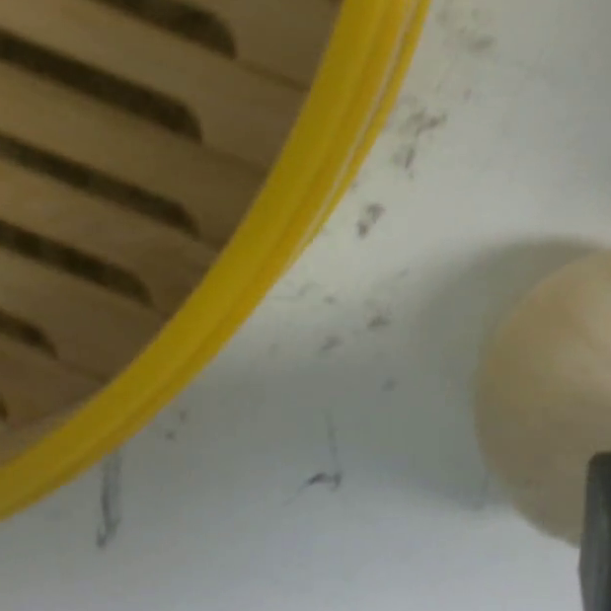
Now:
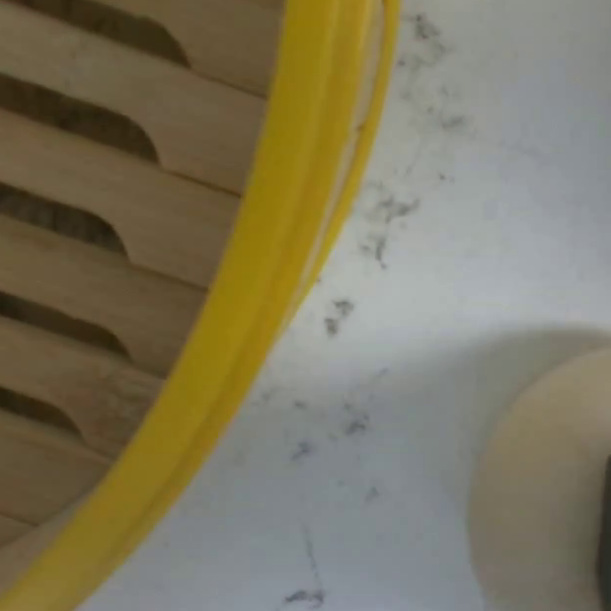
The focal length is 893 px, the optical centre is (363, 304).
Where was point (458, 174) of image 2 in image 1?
[479, 96]
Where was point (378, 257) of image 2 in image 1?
[407, 167]
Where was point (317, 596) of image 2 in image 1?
[335, 478]
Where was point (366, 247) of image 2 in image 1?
[397, 157]
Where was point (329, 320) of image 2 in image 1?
[360, 223]
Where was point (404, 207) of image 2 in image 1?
[433, 120]
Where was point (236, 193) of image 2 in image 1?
[303, 87]
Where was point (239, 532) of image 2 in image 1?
[275, 414]
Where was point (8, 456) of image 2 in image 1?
[92, 313]
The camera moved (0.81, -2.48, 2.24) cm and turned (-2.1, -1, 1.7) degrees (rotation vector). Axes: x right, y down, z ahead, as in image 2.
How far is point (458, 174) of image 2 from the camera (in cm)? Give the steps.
In image 1: (479, 96)
Lens distortion: small
With the camera's turn undone = (479, 96) rotated by (2.1, 1, -1.7) degrees = (489, 57)
Disparity in y = 57 − 174 = -117 px
Pixels from centre = 57 − 304 = -247 px
Depth = (focal length × move down − pixels from centre × move ahead) ÷ disparity = (893 × (-2.48) − (-247) × 2.24) ÷ (-117) = (-2214.64 − (-553.28)) ÷ (-117) = -1661.36 ÷ (-117) = 14.2 cm
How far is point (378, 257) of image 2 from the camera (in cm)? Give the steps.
In image 1: (407, 167)
Lens distortion: small
With the camera's turn undone = (407, 167) rotated by (2.1, 1, -1.7) degrees = (418, 132)
Disparity in y = 132 − 257 = -125 px
Pixels from centre = 132 − 304 = -172 px
Depth = (focal length × move down − pixels from centre × move ahead) ÷ disparity = (893 × (-2.48) − (-172) × 2.24) ÷ (-125) = (-2214.64 − (-385.28)) ÷ (-125) = -1829.36 ÷ (-125) = 14.6 cm
